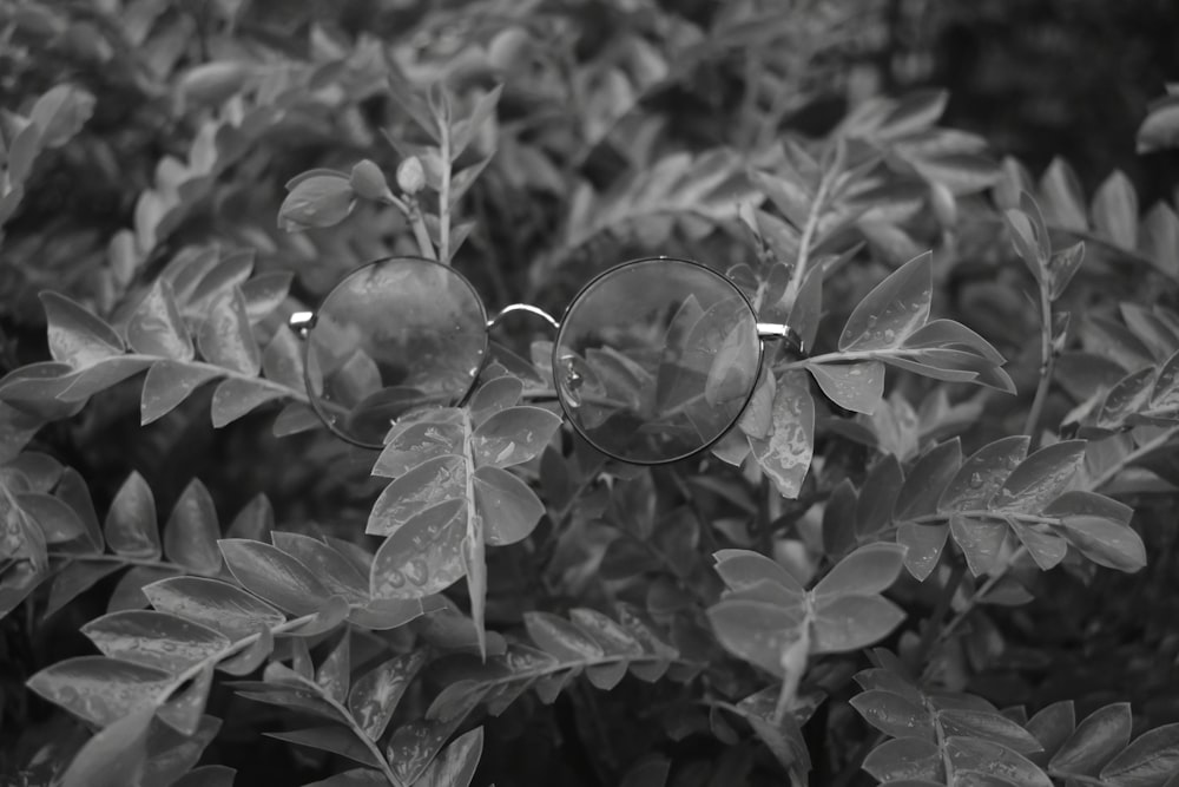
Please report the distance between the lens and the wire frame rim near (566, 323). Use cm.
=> 34.0 cm.
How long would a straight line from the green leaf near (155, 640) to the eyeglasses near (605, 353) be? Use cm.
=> 13.3 cm.
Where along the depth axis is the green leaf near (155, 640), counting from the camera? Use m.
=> 0.289 m.
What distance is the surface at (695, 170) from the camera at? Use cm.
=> 45.5 cm.
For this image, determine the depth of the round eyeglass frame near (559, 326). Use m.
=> 0.344 m.
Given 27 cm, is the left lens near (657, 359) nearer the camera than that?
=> Nope.
